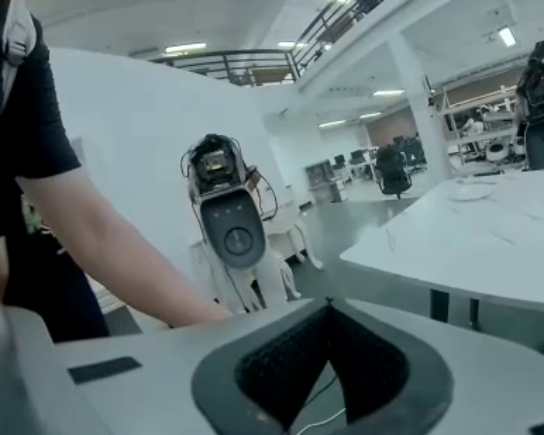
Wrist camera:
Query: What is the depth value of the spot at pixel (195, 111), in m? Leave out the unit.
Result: 2.0
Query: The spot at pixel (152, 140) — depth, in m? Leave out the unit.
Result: 1.8
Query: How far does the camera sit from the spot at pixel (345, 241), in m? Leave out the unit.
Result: 2.5
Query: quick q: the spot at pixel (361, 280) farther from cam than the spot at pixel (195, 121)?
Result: No.
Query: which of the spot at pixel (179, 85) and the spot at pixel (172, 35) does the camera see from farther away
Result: spot at pixel (172, 35)
